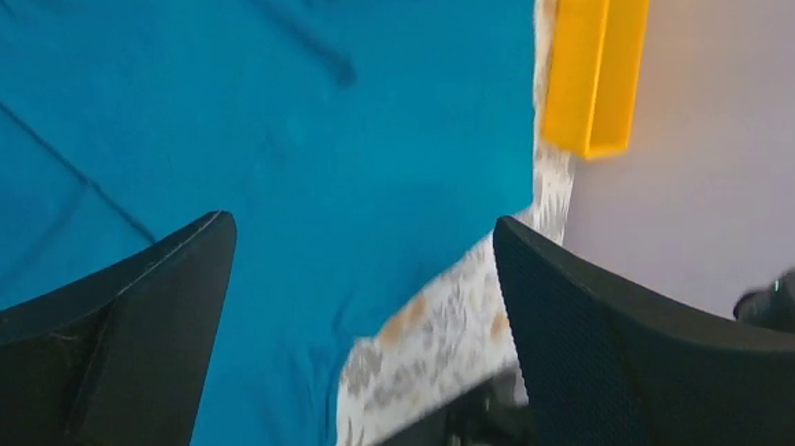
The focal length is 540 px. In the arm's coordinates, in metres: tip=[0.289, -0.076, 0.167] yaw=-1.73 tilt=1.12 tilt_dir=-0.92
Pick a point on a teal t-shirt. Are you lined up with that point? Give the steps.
Teal t-shirt: at (197, 18)
Spot straight below the gripper: (88, 165)
Error right in the picture ≈ 0.058 m
Error up in the picture ≈ 0.066 m
Picture right, in the arm's axes = (cos(yaw), sin(yaw)) = (cos(-1.73), sin(-1.73)) = (-0.159, -0.987)
Picture up, in the arm's axes = (-sin(yaw), cos(yaw)) = (0.987, -0.159)
Move = error right × picture right + error up × picture up = 0.058 × (-0.159, -0.987) + 0.066 × (0.987, -0.159) = (0.056, -0.068) m
Target = tip + move = (0.289, -0.076) + (0.056, -0.068) = (0.345, -0.144) m
Distance to move = √(0.056² + (-0.068)²) = 0.088 m
Lined up (within 0.02 m)? 0.088 ≥ 0.02, so no
